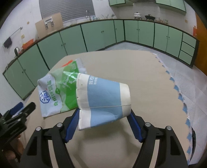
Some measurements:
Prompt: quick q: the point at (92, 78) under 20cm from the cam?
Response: yes

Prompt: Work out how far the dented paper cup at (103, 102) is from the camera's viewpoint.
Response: That's 10.0cm.

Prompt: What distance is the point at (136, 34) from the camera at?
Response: Depth: 169.1cm.

